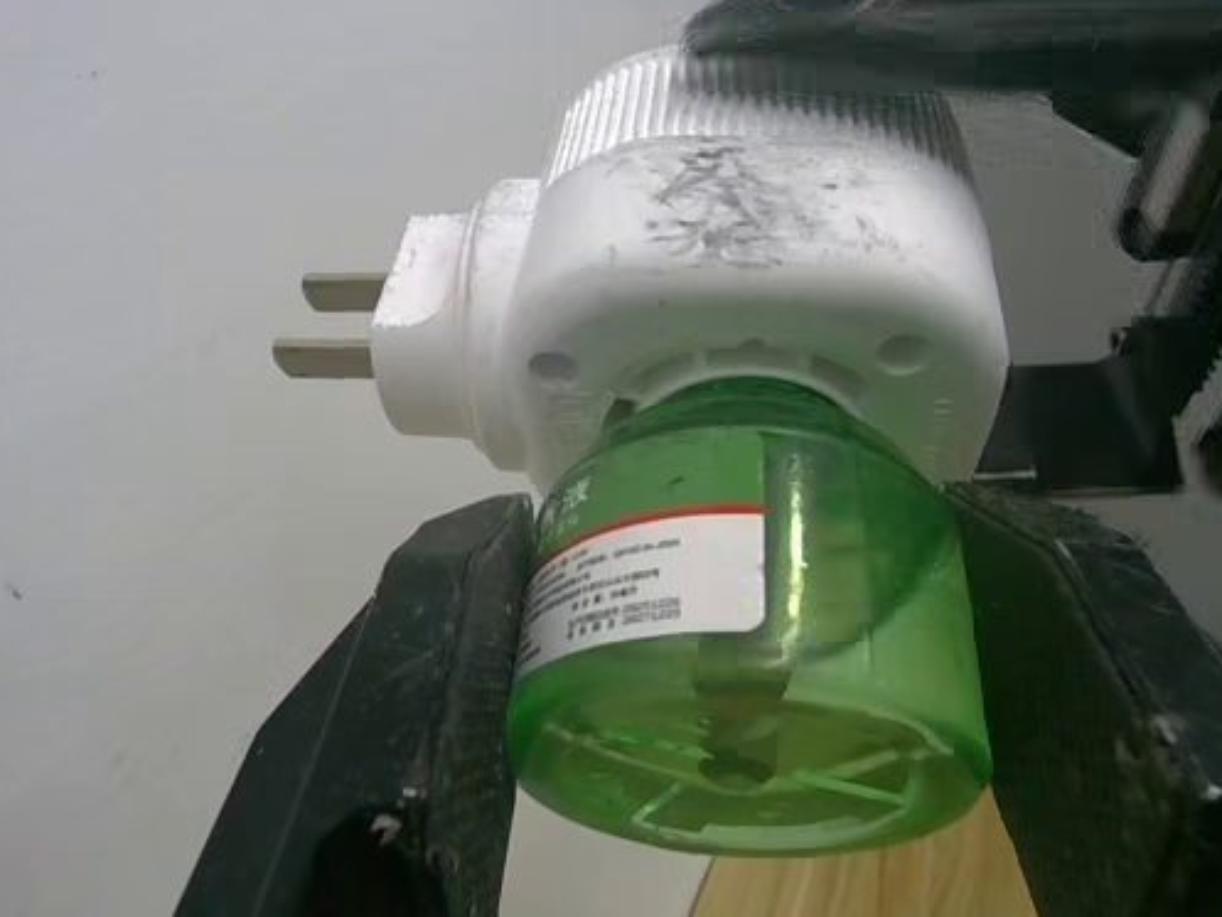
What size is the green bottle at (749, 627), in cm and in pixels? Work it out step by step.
True size ≈ 4.3 cm
Endpoints: (749, 379), (749, 854)
Size in pixels = 854 − 379 = 475 px
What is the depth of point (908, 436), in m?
0.095
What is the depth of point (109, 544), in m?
0.201
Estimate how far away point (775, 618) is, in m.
0.068
